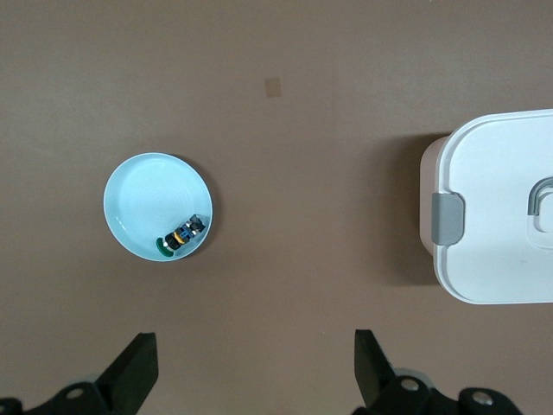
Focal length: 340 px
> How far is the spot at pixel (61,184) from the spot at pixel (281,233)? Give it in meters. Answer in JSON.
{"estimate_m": 0.389}
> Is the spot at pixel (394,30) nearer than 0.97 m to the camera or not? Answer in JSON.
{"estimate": true}
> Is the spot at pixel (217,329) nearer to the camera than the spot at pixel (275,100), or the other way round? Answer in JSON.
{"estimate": "spot at pixel (275,100)"}
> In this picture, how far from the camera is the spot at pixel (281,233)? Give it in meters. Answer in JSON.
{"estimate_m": 0.574}
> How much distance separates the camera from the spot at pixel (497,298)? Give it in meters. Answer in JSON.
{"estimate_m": 0.420}
